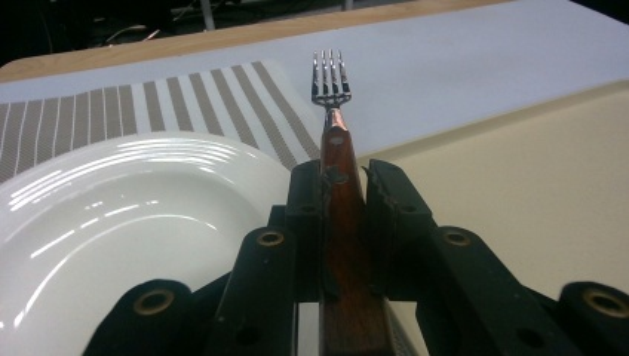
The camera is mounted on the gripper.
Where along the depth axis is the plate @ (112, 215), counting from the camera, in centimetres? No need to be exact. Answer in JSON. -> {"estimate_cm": 20}
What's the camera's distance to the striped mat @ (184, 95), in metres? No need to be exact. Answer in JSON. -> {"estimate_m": 0.31}
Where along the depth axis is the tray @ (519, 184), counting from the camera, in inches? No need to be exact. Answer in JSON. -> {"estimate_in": 10}
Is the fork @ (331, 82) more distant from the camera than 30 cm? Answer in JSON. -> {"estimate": false}
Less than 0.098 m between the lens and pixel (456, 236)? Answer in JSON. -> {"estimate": true}
